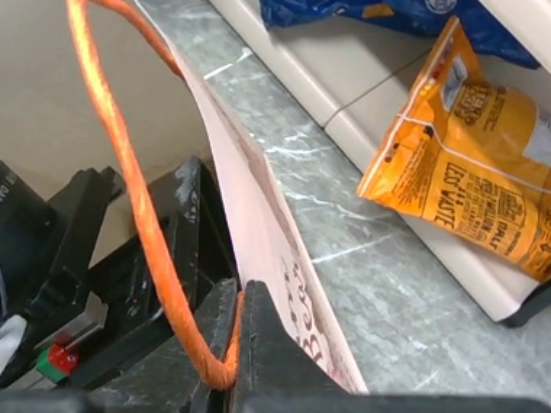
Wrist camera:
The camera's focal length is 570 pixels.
what depth is the spot at (399, 328) at
Tell me briefly. -> I'd say 0.476 metres.
Check which of the spot at (311, 102) and the spot at (237, 319) is farther from the camera. Tell me briefly. -> The spot at (311, 102) is the more distant one.
Distance between the spot at (331, 239) and the spot at (270, 368) please
Tell me briefly. -> Straight line: 0.407 metres.
How far off is the spot at (424, 205) from whoever took this picture? Tell me briefly. -> The depth is 0.462 metres.
which is deeper the spot at (270, 368) or the spot at (331, 239)
Tell me briefly. -> The spot at (331, 239), it's more distant.
